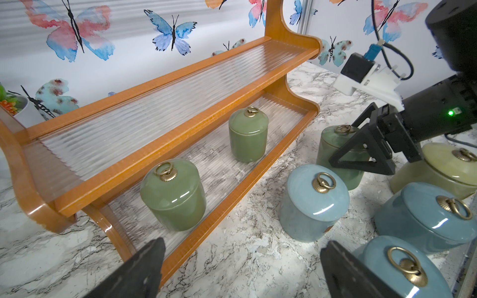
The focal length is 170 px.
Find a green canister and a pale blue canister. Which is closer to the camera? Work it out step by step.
Green canister: pixel (173, 195), depth ≈ 20.0 cm
Pale blue canister: pixel (398, 263), depth ≈ 16.3 cm
Comparison: 16.3 < 20.0
Answer: pale blue canister
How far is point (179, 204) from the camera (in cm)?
20.1
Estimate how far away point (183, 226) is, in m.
0.236
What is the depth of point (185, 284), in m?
0.222
